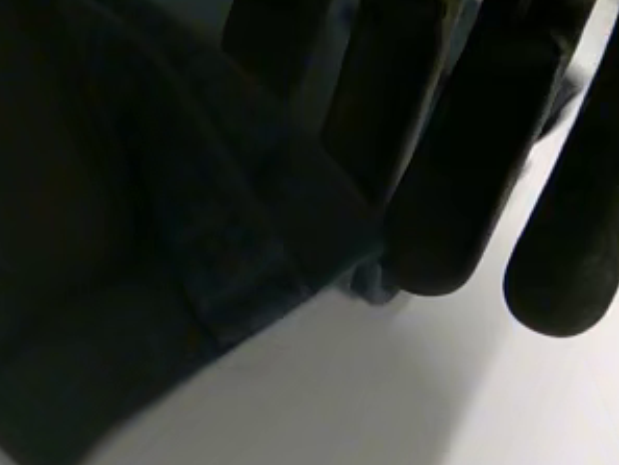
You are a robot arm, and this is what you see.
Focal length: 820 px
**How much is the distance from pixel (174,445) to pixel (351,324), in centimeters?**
My estimate is 5.1 centimeters.

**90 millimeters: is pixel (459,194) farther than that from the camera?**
Yes.

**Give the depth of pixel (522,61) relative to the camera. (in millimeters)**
That's 124 millimeters.

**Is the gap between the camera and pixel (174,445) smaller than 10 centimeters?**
No.

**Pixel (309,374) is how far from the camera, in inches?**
About 6.3 inches from the camera.

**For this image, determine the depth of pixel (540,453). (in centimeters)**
Maybe 17.8 centimeters.

